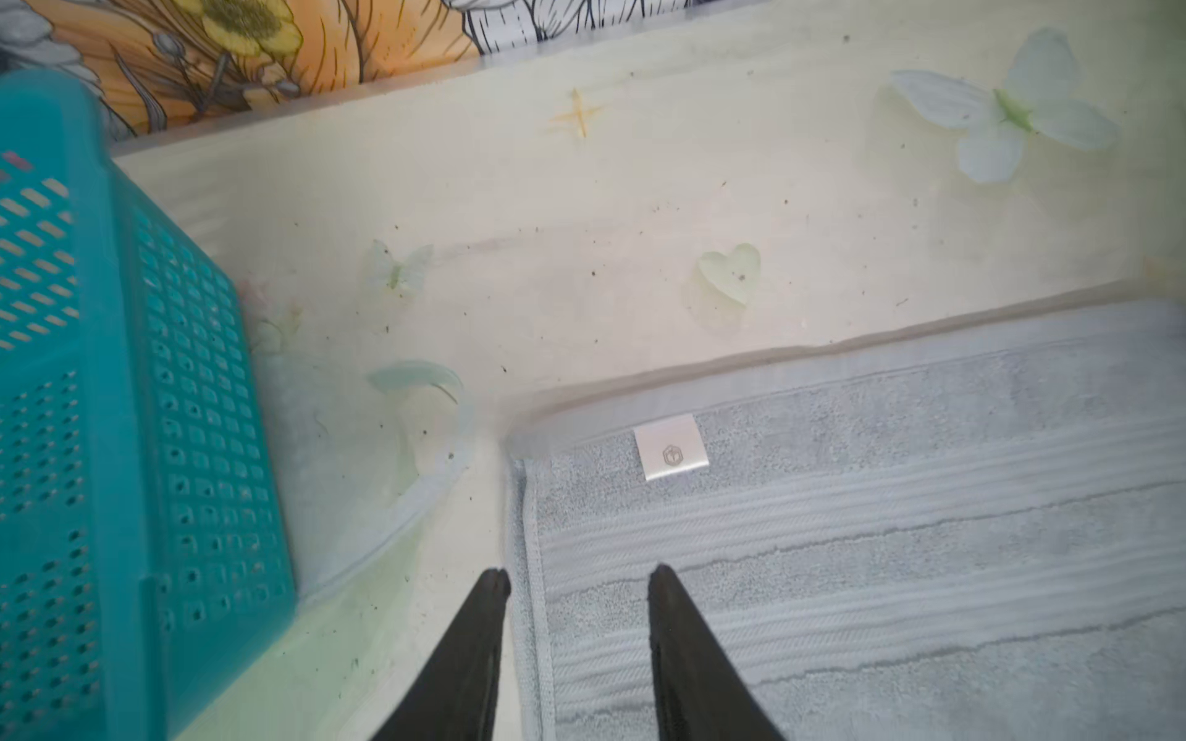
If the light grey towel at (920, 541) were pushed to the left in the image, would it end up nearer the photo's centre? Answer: Yes.
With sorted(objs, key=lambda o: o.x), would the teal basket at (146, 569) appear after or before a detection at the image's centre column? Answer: Before.
